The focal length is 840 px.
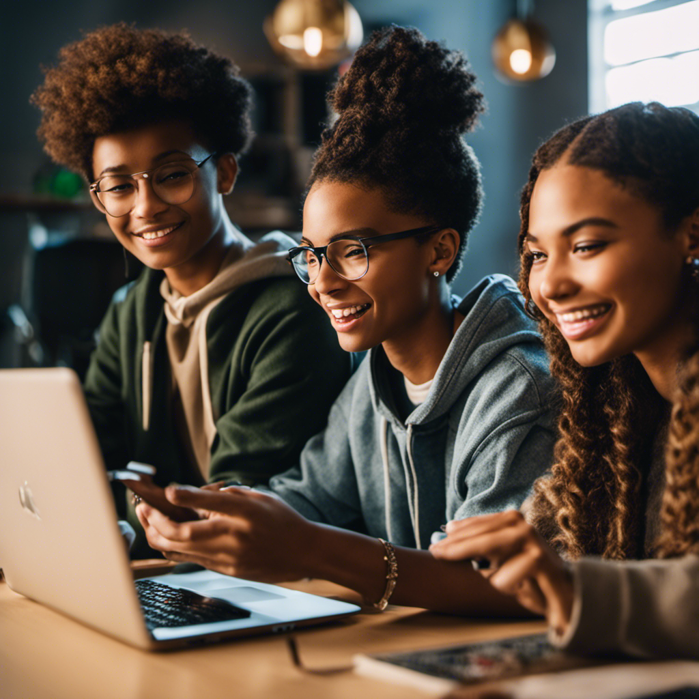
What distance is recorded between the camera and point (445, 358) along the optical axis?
1.24 metres

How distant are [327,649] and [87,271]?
260 cm

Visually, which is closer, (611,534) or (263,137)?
(611,534)

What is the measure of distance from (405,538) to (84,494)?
70 centimetres

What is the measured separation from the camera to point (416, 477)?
4.23 feet

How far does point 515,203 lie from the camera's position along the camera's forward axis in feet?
17.4

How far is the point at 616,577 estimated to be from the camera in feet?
2.44

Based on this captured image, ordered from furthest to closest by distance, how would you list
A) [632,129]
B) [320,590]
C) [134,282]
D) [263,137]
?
[263,137] > [134,282] > [320,590] > [632,129]

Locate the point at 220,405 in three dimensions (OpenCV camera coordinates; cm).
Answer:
(-25, 11, 165)

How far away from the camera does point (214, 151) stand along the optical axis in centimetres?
171

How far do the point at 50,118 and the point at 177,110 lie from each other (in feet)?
1.04

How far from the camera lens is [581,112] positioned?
17.0 feet

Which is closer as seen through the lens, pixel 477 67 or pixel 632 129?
pixel 632 129

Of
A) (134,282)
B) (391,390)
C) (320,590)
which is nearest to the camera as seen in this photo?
(320,590)

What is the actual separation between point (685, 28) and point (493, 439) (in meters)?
4.38

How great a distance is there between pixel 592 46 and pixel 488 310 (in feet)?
14.7

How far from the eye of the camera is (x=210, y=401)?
5.48 feet

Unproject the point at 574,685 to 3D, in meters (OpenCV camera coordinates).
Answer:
(0.17, 0.26, 0.64)

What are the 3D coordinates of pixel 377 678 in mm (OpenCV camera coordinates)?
(24, 278, 711)

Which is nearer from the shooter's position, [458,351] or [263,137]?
[458,351]

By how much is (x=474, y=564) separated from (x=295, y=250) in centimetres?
64

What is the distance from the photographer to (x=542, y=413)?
45.1 inches

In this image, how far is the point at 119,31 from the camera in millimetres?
1719
